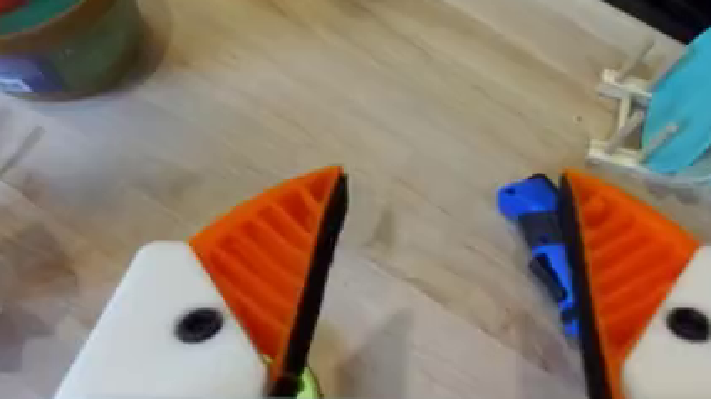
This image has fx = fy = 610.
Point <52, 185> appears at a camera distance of 47.1 cm.
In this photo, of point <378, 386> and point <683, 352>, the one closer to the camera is point <683, 352>.
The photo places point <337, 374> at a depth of 41.7 cm.
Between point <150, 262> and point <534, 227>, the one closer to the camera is point <150, 262>.
